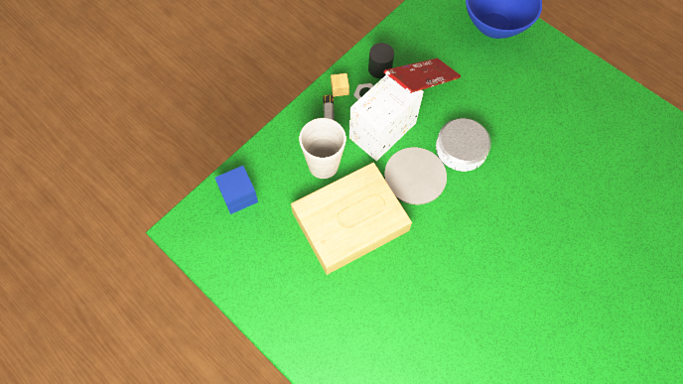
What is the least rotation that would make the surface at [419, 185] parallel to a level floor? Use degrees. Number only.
0
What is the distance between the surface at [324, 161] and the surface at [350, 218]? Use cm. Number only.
9.8
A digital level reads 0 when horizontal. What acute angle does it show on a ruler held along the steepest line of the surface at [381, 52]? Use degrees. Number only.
0
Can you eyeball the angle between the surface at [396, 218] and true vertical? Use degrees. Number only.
90
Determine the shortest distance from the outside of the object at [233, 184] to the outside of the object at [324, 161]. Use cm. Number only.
9.2
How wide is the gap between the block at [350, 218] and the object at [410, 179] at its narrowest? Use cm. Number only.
0.8
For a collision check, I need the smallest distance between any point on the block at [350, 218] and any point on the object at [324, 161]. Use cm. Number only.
2.1
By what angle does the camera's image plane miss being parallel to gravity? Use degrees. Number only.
67
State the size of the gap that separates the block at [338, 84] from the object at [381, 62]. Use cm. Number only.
4.5
